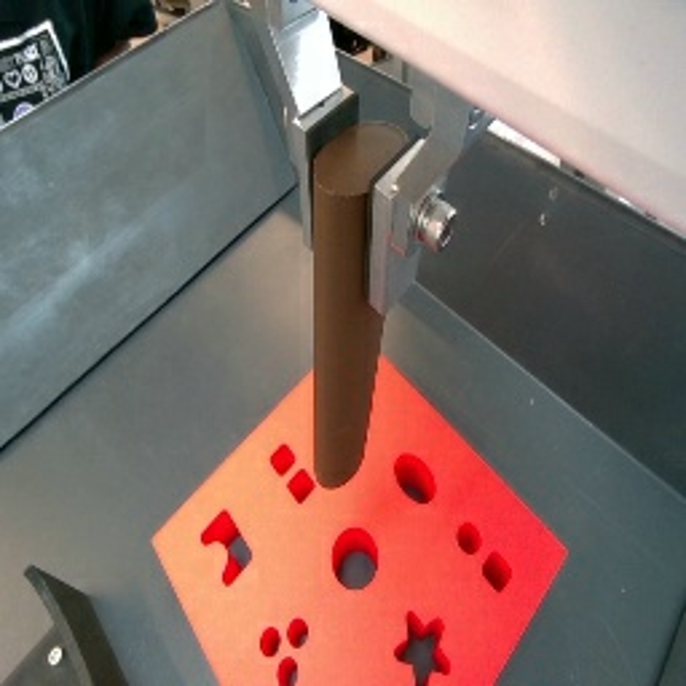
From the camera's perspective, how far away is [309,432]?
367 millimetres

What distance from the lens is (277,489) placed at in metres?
0.345

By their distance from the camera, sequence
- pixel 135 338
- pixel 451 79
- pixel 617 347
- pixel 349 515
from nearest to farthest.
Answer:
pixel 451 79 < pixel 349 515 < pixel 617 347 < pixel 135 338

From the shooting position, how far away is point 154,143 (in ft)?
1.573

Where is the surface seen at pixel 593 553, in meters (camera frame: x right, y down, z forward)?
(0.219, 0.134, 0.352)

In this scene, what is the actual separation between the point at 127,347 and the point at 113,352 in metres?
0.016

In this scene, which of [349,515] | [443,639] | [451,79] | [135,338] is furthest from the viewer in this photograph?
[135,338]

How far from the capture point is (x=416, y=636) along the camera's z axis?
312mm

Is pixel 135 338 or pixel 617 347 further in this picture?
pixel 135 338

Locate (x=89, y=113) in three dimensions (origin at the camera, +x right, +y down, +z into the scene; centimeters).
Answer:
(-26.0, -18.2, 43.9)

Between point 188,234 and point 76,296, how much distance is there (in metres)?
0.135

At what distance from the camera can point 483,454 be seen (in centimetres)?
39.8

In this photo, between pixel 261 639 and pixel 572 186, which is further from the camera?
pixel 572 186

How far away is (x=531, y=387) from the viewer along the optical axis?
1.399 feet

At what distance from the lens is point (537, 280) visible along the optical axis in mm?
394

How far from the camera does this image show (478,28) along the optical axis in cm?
6.8

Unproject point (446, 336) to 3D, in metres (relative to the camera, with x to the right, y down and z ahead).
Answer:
(0.122, -0.005, 0.462)

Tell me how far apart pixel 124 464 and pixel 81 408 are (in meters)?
0.082

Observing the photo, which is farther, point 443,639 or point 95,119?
point 95,119

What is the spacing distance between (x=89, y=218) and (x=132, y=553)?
0.270m

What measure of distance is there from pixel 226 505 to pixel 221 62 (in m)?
0.399

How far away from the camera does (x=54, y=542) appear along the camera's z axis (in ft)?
1.274

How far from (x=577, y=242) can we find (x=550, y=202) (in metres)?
0.034
